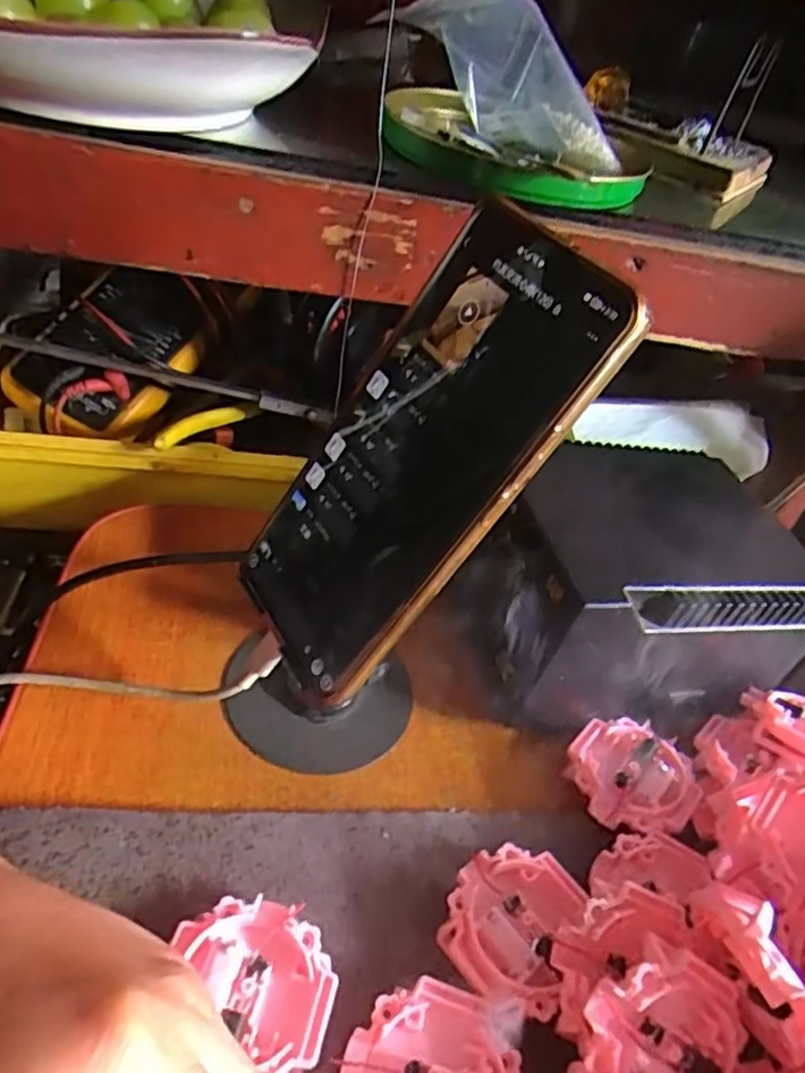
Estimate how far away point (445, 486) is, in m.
0.228
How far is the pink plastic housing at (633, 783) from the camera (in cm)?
29.3
